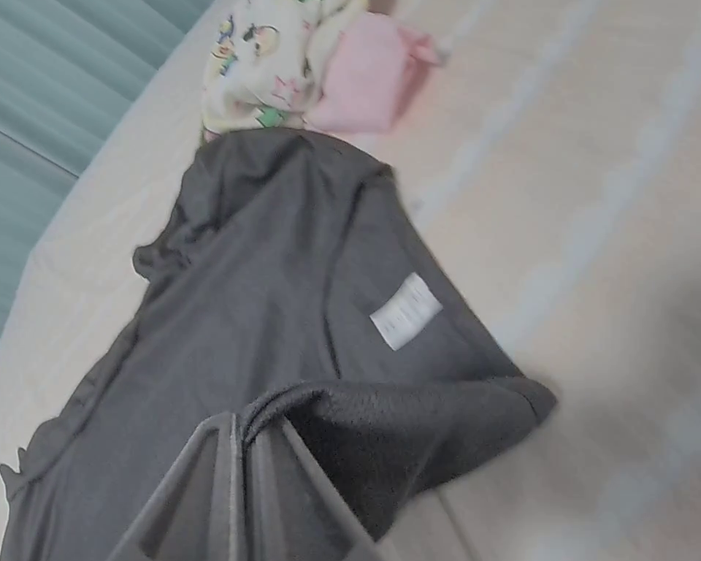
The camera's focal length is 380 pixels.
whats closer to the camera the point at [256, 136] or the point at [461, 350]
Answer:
The point at [461, 350]
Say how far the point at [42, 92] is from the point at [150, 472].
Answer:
157.6 cm
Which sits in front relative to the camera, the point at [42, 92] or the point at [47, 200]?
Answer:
The point at [42, 92]
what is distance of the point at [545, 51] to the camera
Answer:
19.4 cm
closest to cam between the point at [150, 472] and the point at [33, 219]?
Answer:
The point at [150, 472]
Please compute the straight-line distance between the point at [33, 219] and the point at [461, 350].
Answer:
191.1 cm
